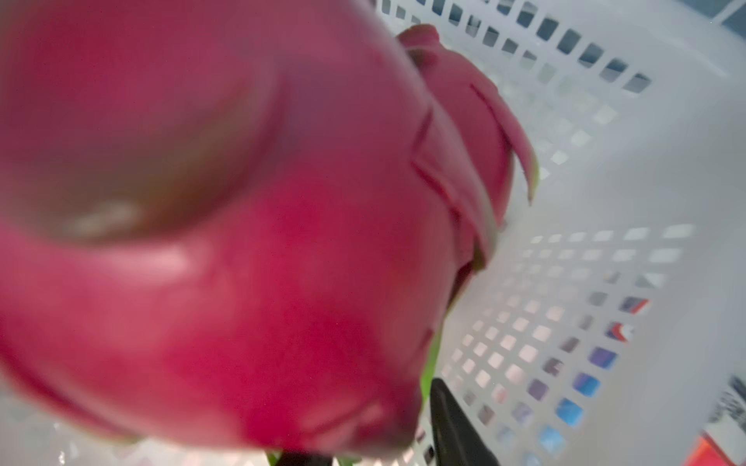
- What's the left-right and up-down distance between where the gripper is pointing and the white basket near [584, 101]? Answer in a sentence.
- For a straight-on approach to the white basket near [584, 101], shift the end effector 10 cm to the right and 9 cm up.
- how far away is the white basket near [584, 101] from the camera in this shot
Answer in a sentence.
- The camera is separated from the white basket near [584, 101] by 12 cm.
